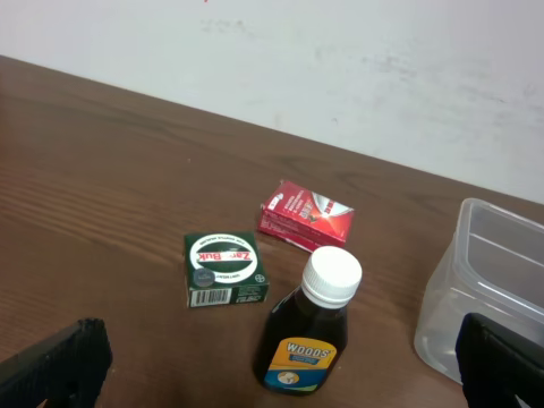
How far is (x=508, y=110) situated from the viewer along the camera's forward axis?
1.712ft

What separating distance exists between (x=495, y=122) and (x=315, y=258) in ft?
1.569

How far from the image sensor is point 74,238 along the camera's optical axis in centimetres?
32.2

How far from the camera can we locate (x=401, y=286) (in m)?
0.365

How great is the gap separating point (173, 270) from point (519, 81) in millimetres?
513

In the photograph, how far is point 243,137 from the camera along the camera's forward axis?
560 millimetres

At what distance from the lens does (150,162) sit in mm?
448

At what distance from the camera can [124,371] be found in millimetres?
238

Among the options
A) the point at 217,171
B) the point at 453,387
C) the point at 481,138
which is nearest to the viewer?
the point at 453,387

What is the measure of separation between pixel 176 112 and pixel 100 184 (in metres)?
0.227

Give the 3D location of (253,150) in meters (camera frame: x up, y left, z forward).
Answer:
(0.078, 0.027, 0.532)

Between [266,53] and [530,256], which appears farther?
[266,53]

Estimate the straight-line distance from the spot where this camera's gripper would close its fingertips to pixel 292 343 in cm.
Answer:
13.0

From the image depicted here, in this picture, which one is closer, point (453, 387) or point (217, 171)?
point (453, 387)

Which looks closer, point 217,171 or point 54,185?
point 54,185

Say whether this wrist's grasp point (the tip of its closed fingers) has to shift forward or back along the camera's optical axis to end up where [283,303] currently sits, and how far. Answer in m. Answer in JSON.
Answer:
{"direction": "forward", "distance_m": 0.127}

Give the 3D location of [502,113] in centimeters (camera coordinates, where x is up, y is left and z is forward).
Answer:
(13.0, -33.4, 52.6)

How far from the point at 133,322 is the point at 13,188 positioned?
0.201m

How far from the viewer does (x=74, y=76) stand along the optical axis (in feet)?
1.989

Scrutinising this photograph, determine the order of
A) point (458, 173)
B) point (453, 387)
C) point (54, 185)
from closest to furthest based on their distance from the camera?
1. point (453, 387)
2. point (54, 185)
3. point (458, 173)

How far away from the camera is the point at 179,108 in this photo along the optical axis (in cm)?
59.4

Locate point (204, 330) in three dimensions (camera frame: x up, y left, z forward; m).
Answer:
(-0.095, 0.051, 0.276)

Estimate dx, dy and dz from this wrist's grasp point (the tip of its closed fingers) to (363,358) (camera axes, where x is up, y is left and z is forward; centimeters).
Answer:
(-8.7, -7.2, 19.1)

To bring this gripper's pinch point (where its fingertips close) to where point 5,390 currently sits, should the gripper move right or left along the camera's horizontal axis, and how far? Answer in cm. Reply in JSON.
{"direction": "left", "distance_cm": 4.4}

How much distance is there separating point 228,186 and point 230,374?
237 millimetres

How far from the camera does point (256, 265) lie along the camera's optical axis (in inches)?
12.00

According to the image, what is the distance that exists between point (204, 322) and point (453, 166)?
480 mm
